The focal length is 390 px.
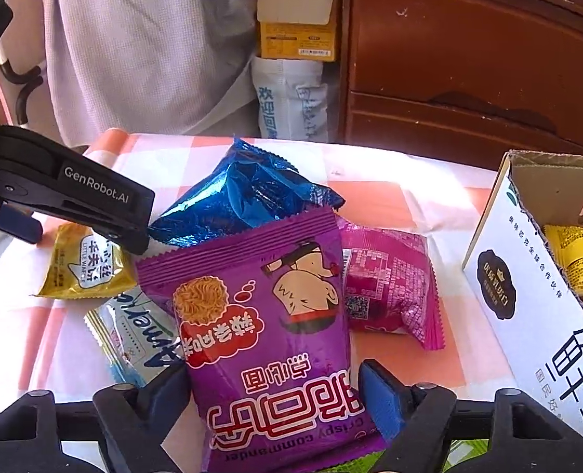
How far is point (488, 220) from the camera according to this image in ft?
0.638

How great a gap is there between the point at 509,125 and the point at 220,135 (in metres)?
0.510

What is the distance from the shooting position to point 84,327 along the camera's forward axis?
19.7 centimetres

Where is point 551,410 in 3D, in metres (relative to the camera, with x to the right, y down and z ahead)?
(0.124, 0.077, 0.139)

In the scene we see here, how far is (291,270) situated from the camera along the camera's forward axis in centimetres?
14.0

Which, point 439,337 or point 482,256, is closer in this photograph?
point 439,337

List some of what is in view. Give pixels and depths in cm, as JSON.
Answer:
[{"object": "open white cardboard box", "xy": [530, 300], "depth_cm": 15.9}, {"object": "white-and-green wrapper", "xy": [130, 337], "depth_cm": 17.6}, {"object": "brown wooden cabinet", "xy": [484, 62], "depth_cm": 42.5}, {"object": "shiny blue foil bag", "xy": [244, 191], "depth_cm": 21.0}, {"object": "magenta plastic packet", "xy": [390, 280], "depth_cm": 18.2}, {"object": "checked cloth", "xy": [151, 30], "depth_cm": 52.1}]

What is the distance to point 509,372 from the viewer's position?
17.5cm

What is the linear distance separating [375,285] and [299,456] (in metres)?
0.090

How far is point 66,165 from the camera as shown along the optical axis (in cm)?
13.5

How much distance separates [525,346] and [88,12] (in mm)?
673

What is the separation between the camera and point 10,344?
18.9cm

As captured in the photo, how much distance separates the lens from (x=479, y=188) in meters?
0.295

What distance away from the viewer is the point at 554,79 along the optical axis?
403 millimetres

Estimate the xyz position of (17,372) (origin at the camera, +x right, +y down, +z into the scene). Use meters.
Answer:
(-0.161, 0.076, 0.176)

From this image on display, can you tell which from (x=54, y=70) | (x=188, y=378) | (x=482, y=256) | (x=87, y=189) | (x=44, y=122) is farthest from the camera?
(x=44, y=122)

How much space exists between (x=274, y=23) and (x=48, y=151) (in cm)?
56.4

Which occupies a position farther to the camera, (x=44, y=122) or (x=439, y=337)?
(x=44, y=122)
